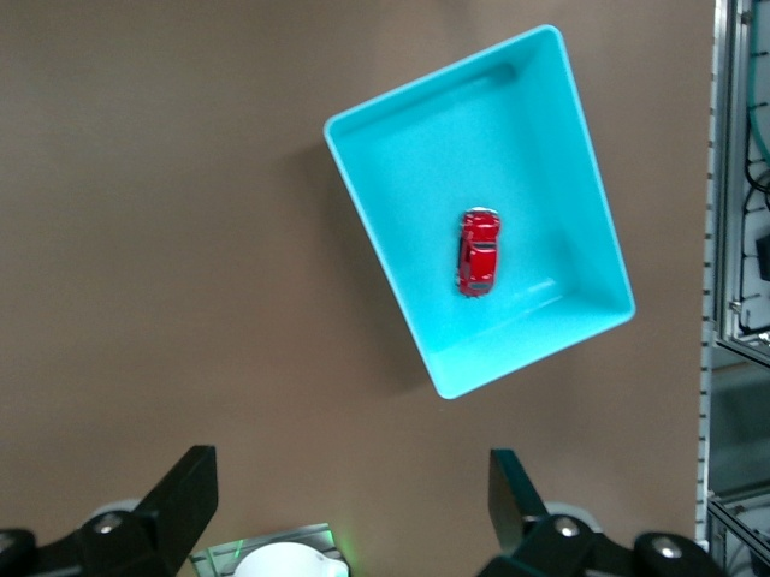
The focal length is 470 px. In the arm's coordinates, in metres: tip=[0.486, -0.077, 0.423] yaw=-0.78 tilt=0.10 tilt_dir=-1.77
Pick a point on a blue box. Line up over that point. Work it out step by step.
Blue box: pixel (487, 132)
Going straight down, the gripper lands at: (357, 274)
Error right in the image ≈ 0.149 m
Error up in the image ≈ 0.161 m
Image right, in the arm's axes = (cos(yaw), sin(yaw)) = (cos(-0.78), sin(-0.78)) = (0.711, -0.703)
Image up, in the arm's axes = (-sin(yaw), cos(yaw)) = (0.703, 0.711)
Move = error right · image right + error up · image up = 0.149 · (0.711, -0.703) + 0.161 · (0.703, 0.711) = (0.219, 0.010) m
New position = tip + move = (0.486, -0.077) + (0.219, 0.010) = (0.705, -0.067) m
Length of the move = √(0.219² + 0.010²) = 0.219 m
Already lined up (within 0.02 m)? 0.219 ≥ 0.02, so no
